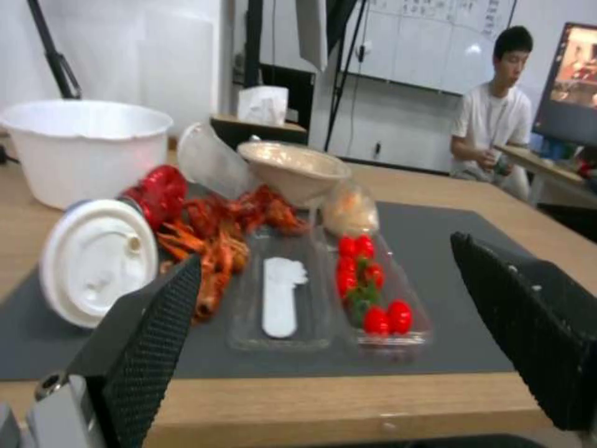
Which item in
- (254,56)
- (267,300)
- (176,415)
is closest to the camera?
(176,415)

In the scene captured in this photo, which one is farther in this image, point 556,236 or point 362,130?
point 362,130

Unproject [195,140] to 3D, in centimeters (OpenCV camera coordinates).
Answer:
(-18.2, -11.6, 52.4)

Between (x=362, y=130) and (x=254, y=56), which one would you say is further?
(x=362, y=130)

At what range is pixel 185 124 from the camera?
729 millimetres

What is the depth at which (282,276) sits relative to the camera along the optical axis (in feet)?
1.22

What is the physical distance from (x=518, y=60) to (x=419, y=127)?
1514 millimetres

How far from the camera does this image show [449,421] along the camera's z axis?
0.845 feet

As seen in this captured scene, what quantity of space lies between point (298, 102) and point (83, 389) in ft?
9.23

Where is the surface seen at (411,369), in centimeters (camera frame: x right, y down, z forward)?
(10.7, 10.1, 29.0)

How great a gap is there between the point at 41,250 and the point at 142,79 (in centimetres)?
46.4

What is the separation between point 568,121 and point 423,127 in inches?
73.67

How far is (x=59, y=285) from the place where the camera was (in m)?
0.23

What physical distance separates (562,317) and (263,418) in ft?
0.67

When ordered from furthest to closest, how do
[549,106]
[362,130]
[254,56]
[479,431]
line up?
[362,130] → [549,106] → [254,56] → [479,431]

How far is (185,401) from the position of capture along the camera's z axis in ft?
0.75

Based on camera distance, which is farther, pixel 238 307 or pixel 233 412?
pixel 238 307

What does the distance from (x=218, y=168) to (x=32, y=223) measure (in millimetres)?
258

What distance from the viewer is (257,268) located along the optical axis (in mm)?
378

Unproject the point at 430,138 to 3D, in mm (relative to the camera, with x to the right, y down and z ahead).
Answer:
(1383, -723, 3195)

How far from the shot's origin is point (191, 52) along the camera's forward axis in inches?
26.49

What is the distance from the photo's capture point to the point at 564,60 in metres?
1.32

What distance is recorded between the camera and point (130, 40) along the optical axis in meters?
0.68
